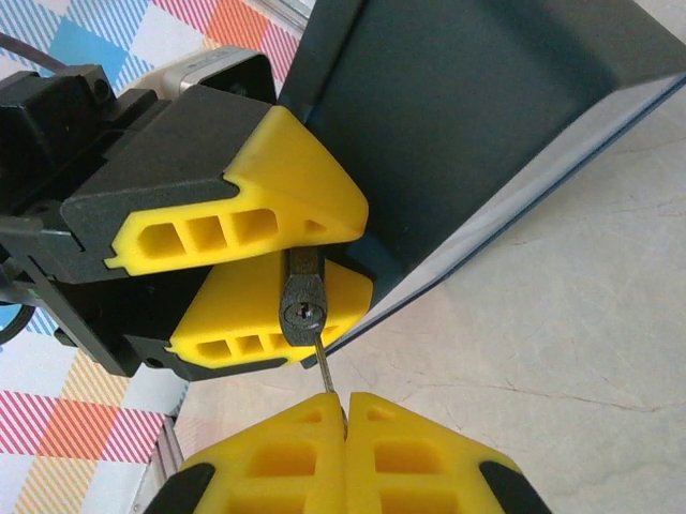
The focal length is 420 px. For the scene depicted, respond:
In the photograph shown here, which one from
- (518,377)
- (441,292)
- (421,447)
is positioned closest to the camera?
(421,447)

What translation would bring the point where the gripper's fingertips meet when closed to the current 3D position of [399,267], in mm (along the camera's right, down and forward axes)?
(18, -32, 41)

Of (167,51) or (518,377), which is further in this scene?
(167,51)

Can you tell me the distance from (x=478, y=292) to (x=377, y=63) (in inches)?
6.82

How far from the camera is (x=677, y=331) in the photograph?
16.3 centimetres

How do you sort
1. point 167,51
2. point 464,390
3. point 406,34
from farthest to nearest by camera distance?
1. point 167,51
2. point 464,390
3. point 406,34

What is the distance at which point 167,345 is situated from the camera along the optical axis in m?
0.13

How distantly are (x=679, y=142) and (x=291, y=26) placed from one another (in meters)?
0.71

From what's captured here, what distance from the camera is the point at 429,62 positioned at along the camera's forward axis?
101 millimetres

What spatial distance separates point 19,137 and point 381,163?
97 mm

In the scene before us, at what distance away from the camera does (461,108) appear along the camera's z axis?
101 millimetres

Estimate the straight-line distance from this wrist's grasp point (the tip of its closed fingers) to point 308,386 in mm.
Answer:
289

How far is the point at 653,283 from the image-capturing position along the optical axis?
0.575ft

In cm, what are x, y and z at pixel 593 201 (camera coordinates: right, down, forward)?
(12.8, -2.8, 20.9)

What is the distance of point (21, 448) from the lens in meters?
0.60

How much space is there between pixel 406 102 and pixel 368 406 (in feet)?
0.25

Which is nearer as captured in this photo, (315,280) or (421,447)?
(421,447)

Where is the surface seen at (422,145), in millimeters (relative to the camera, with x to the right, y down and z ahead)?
(23, -30, 112)

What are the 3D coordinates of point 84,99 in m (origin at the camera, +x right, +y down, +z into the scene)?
(-0.073, -0.046, 0.121)

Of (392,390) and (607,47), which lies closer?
(607,47)

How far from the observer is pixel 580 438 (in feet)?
0.58

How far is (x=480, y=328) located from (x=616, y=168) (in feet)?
0.35

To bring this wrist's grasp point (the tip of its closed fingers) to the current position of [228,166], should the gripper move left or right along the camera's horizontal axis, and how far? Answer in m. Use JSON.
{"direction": "left", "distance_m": 0.027}

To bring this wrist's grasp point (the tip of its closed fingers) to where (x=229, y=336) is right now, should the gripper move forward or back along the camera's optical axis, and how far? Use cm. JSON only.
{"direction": "forward", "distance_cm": 3.9}

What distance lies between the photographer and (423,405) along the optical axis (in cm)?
25.6

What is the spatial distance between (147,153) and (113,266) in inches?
1.18

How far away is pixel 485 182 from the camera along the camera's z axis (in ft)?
0.34
